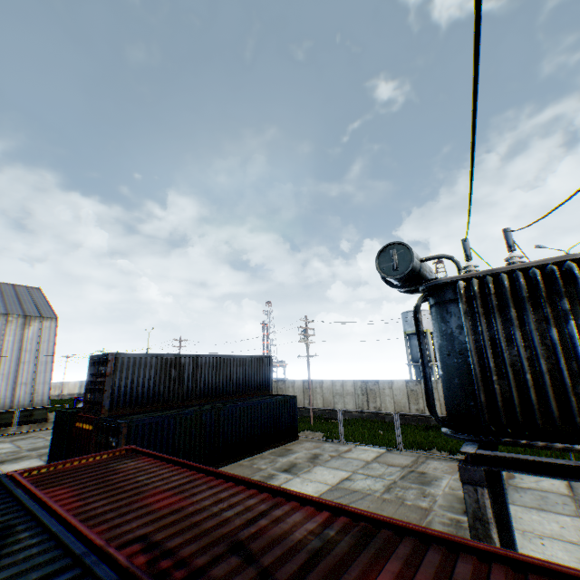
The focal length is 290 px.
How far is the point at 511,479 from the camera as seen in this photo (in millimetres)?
12438

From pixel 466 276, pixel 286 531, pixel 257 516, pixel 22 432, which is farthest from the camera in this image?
pixel 22 432

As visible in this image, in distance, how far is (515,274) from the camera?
462 cm

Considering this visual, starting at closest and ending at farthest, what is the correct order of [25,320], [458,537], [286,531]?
[458,537] < [286,531] < [25,320]

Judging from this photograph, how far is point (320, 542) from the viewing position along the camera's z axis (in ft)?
11.5

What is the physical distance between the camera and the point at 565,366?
4379 millimetres

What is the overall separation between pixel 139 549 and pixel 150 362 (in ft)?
45.5

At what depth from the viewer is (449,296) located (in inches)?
217

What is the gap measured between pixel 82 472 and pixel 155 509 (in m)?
3.08

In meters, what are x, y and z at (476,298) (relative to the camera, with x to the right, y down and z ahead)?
(3.06, 0.14, 4.77)

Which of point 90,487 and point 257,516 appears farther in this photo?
point 90,487

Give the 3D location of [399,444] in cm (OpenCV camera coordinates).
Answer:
(635, 898, 1686)

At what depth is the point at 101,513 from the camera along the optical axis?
14.7 ft

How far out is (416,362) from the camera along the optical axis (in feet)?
136

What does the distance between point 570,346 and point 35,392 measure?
4035cm

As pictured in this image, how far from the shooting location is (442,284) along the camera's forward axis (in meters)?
5.66

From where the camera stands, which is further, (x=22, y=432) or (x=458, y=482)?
(x=22, y=432)

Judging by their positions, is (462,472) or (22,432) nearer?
(462,472)

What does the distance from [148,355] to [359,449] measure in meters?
13.7

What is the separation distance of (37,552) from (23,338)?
121 ft

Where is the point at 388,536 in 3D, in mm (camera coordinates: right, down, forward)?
(1219, 3051, 3596)

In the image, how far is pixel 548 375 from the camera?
4477 millimetres

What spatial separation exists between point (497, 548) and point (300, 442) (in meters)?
18.5
